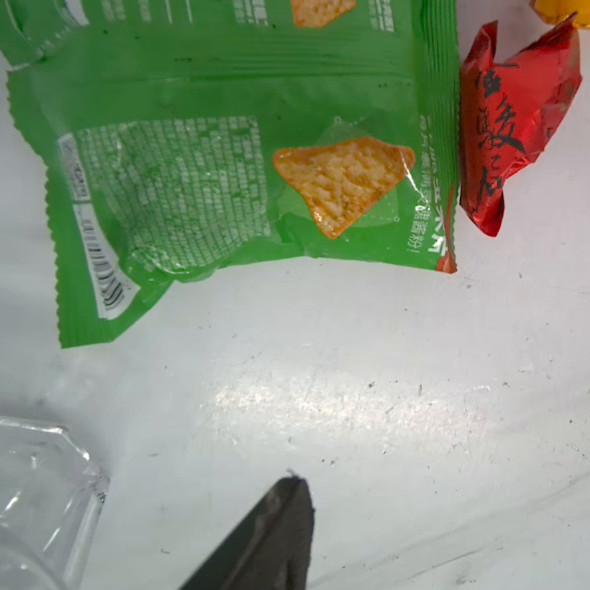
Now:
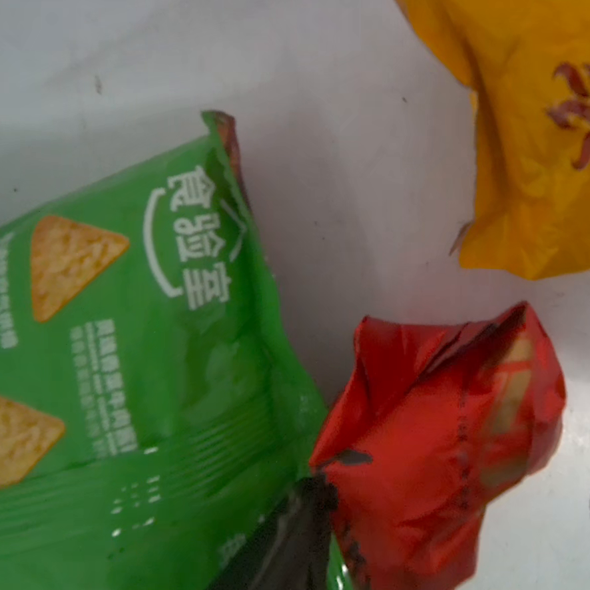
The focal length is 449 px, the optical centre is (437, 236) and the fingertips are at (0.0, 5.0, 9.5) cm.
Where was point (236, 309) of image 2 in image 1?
out of view
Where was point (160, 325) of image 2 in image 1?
out of view
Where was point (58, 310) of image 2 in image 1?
out of view
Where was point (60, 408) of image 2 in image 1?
out of view
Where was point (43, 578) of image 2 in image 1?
[329, 91]
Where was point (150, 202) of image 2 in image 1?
out of view
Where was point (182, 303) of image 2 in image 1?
out of view
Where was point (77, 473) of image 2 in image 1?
[359, 33]
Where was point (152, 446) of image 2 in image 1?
[400, 33]
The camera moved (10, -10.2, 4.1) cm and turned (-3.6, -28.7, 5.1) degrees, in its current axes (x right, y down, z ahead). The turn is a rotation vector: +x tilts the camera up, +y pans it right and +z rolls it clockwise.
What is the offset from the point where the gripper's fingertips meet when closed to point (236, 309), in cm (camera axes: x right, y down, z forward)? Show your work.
In image 1: out of view, so can't triangulate
Estimated depth ≈ 9.0 cm
Right of the camera = (x − centre x) × depth / focal length = (236 − 437) × 9.0 / 449 = -4.0 cm
Down from the camera = (y − centre y) × depth / focal length = (309 − 236) × 9.0 / 449 = 1.5 cm
Offset = (right, down, depth) − fingertips = (-4.0, 1.5, 9.0) − (0.0, 5.0, 9.5) = (-4.0, -3.5, -0.5) cm
Is that point where the fingertips would close? no
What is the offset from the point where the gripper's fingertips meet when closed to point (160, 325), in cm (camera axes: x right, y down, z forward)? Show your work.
In image 1: out of view, so can't triangulate
Estimated depth ≈ 8.2 cm
Right of the camera = (x − centre x) × depth / focal length = (160 − 437) × 8.2 / 449 = -5.1 cm
Down from the camera = (y − centre y) × depth / focal length = (325 − 236) × 8.2 / 449 = 1.6 cm
Offset = (right, down, depth) − fingertips = (-5.1, 1.6, 8.2) − (0.0, 5.0, 9.5) = (-5.1, -3.4, -1.3) cm
Is that point where the fingertips would close? no
